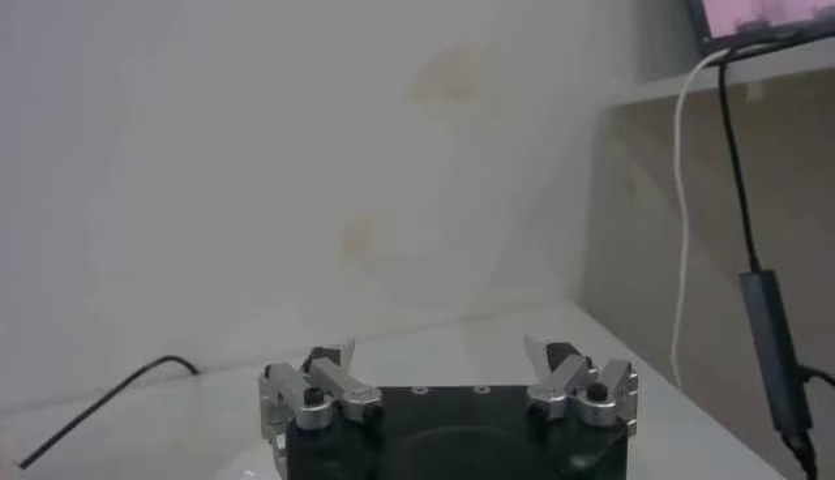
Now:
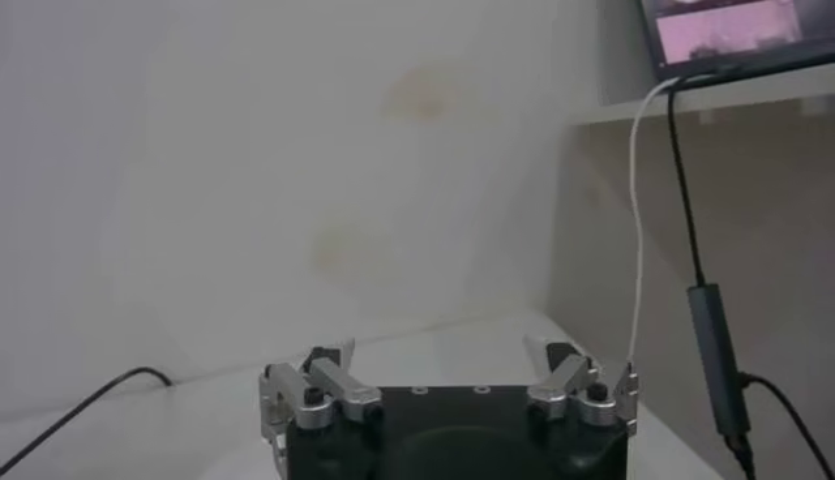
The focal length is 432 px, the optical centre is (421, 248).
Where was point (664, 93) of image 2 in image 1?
[713, 65]
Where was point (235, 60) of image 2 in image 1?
[260, 46]
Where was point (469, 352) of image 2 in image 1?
[498, 344]
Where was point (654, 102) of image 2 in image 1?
[702, 75]
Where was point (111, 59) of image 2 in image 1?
[139, 47]
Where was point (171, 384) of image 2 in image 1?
[197, 372]
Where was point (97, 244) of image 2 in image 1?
[125, 233]
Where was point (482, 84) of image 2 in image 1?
[511, 66]
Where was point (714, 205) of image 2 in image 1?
[761, 192]
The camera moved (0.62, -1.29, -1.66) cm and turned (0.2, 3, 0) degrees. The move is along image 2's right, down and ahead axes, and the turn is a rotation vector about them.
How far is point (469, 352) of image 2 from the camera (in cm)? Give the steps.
Same point in image 1: (498, 344)
Lens distortion: small
With the camera's turn undone = (498, 344) rotated by (-0.2, -3, 0) degrees = (475, 345)
Parallax in y = 345 - 352 = -7 px, too small to triangulate
Depth: about 53.7 cm
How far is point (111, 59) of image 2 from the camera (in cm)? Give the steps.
Same point in image 1: (139, 47)
Lens distortion: small
With the camera's turn undone = (139, 47) rotated by (-0.2, -3, 0) degrees = (106, 41)
Parallax in y = 41 - 59 = -18 px
Pixels from centre = 41 - 248 = -207 px
Depth = (focal length * move down - pixels from centre * move ahead) / parallax = (432 * (-1.29) - (-207) * (-1.66)) / (-18) = (-557.28 - 343.62) / (-18) = -900.9 / (-18) = 50.0 cm
